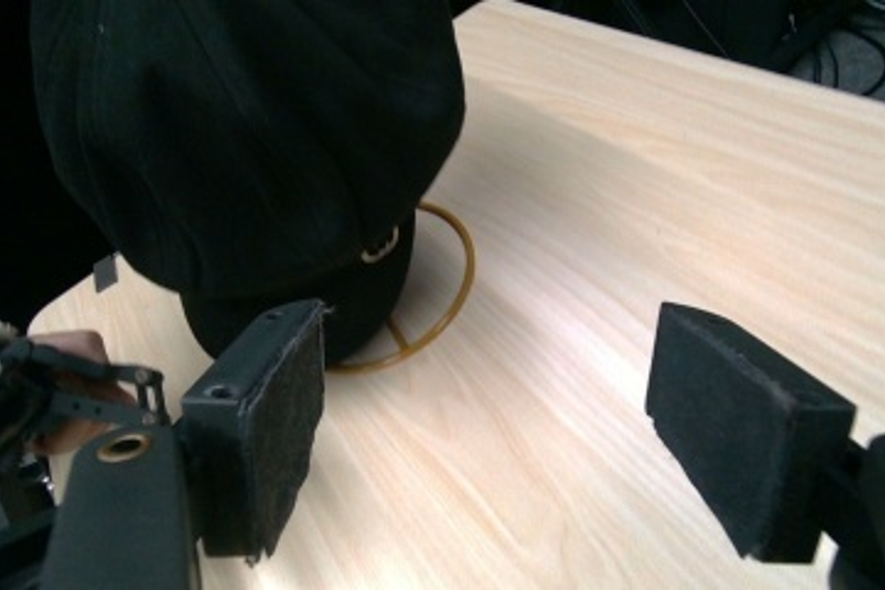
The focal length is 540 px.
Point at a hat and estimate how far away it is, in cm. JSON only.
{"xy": [251, 119], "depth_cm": 20.8}
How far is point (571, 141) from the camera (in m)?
0.423
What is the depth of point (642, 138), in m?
0.399
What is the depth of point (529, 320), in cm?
33.9
